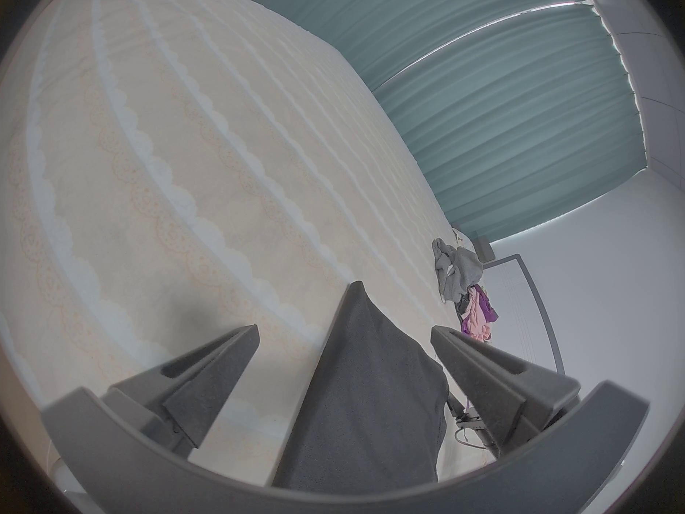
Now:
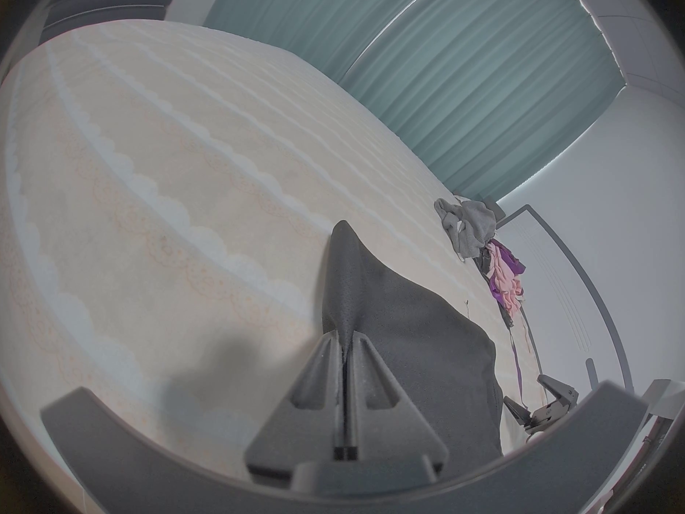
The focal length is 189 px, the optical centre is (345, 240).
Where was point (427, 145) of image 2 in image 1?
[440, 173]
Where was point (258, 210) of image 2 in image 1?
[302, 262]
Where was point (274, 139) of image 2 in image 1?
[316, 178]
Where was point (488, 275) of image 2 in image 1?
[462, 316]
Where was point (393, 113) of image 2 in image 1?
[416, 135]
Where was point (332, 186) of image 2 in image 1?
[356, 233]
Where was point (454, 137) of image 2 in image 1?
[468, 173]
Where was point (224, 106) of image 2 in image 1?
[276, 131]
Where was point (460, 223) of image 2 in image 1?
[451, 267]
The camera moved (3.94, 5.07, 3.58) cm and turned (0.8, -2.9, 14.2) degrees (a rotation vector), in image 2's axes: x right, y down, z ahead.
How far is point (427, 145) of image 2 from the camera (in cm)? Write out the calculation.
Match in image 1: (440, 173)
Lens distortion: too large to triangulate
Depth by eye ≈ 134.5 cm
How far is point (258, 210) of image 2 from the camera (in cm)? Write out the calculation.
Match in image 1: (302, 262)
Lens distortion: small
Corrected for the turn = (302, 262) rotated by (-0.8, 2.9, -14.2) degrees = (319, 273)
Parallax in y = 273 - 210 = 63 px
Pixels from centre = 273 - 240 = 33 px
Depth = (focal length × move down - pixels from centre × move ahead) / parallax = (189 × 5.07 - 33 × 3.58) / 63 = (958.23 - 118.14) / 63 = 840.09 / 63 = 13.3 cm
